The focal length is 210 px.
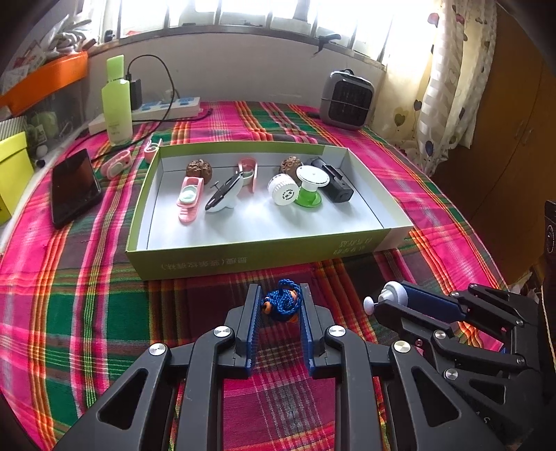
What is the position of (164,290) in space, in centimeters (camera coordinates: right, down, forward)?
(-8.2, 3.9, 13.6)

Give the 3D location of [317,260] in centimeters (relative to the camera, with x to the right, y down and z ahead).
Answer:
(3.2, 1.9, 17.1)

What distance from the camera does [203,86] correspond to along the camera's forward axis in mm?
454

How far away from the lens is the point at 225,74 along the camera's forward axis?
17.62 inches

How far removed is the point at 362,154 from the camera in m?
0.35

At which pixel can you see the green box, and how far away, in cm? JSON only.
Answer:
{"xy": [243, 258], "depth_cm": 14.2}

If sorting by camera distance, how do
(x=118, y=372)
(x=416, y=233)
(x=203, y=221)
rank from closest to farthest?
(x=118, y=372) → (x=203, y=221) → (x=416, y=233)

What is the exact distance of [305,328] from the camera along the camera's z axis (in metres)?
0.08

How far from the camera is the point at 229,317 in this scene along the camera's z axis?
0.295 ft

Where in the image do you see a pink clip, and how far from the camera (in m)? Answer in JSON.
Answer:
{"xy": [189, 200], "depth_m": 0.164}

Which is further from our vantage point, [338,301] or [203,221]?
[203,221]

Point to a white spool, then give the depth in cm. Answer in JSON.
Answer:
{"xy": [284, 190], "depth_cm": 19.7}

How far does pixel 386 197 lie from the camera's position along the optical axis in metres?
0.21

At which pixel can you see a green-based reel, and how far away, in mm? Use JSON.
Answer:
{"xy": [309, 184], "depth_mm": 195}

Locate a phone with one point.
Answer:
[73,184]

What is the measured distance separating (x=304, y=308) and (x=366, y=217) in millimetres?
167

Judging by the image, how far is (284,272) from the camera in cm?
16.5

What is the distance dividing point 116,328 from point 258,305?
109mm

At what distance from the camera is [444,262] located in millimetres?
205

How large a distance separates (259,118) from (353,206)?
281 mm

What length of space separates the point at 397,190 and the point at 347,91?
9.96 inches

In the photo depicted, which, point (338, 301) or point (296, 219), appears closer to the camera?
point (338, 301)
